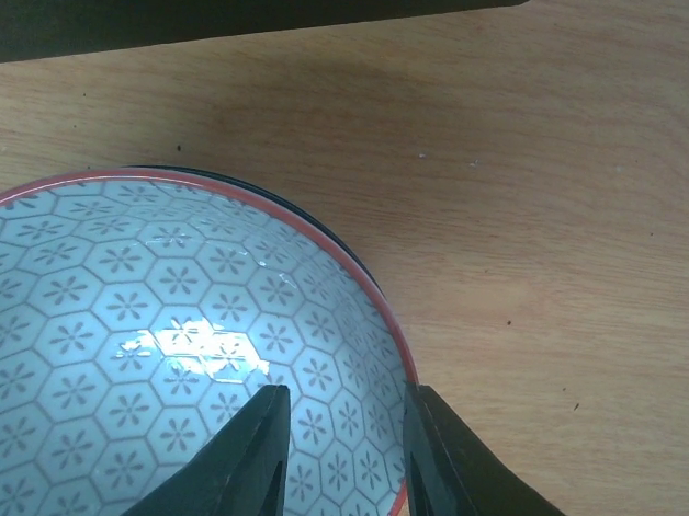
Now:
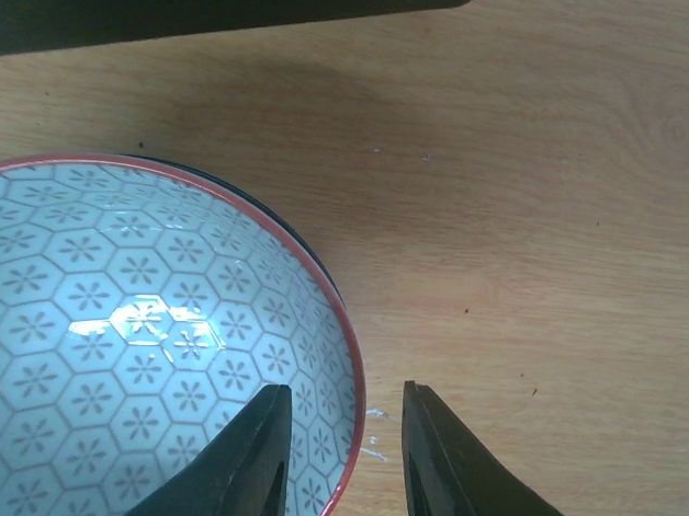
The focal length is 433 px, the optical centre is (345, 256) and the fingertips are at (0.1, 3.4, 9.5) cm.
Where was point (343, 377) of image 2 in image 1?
[398, 403]
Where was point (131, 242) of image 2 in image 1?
[171, 252]
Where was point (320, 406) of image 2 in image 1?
[368, 429]
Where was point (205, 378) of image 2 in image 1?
[243, 391]
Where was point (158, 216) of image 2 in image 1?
[201, 227]
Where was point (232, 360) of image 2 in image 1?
[271, 374]
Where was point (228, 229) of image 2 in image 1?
[276, 243]
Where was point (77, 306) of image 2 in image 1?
[115, 316]
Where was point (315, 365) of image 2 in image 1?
[362, 385]
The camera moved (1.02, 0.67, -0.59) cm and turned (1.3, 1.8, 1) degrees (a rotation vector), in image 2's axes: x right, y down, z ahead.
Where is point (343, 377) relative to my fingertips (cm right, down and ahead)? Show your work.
Same point in image 1: (398, 403)
Lens distortion: small
Corrected for the turn = (398, 403) rotated by (-1.3, -1.8, -1) degrees = (387, 413)
Parallax in x = 387 - 343 = 44 px
Pixels from centre = 387 - 345 = 42 px
Depth = (focal length · move right - pixels from centre · move ahead) / parallax = (433 · 1.02 - 42 · (-0.59)) / 44 = (441.66 - (-24.78)) / 44 = 466.44 / 44 = 10.6 cm
Right of the camera = (x - centre x) · depth / focal length = (343 - 345) · 10.6 / 433 = 0.0 cm
Down from the camera = (y - centre y) · depth / focal length = (377 - 256) · 10.6 / 433 = 3.0 cm
Offset = (right, down, depth) - fingertips = (0.0, 3.0, 10.6) - (0.1, 3.4, 9.5) = (-0.1, -0.4, 1.1) cm
Between the fingers? maybe
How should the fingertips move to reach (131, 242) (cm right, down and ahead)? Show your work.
Same point in image 1: (171, 252)
Lens distortion: small
Corrected for the turn = (171, 252) rotated by (-1.3, -1.8, -1) degrees = (155, 265)
Parallax in x = 155 - 131 = 24 px
Pixels from centre = 155 - 345 = -190 px
Depth = (focal length · move right - pixels from centre · move ahead) / parallax = (433 · 1.02 - (-190) · (-0.59)) / 24 = (441.66 - 112.1) / 24 = 329.56 / 24 = 13.7 cm
Right of the camera = (x - centre x) · depth / focal length = (131 - 345) · 13.7 / 433 = -6.8 cm
Down from the camera = (y - centre y) · depth / focal length = (242 - 256) · 13.7 / 433 = -0.4 cm
Offset = (right, down, depth) - fingertips = (-6.8, -0.4, 13.7) - (0.1, 3.4, 9.5) = (-6.9, -3.8, 4.2) cm
Between the fingers? no
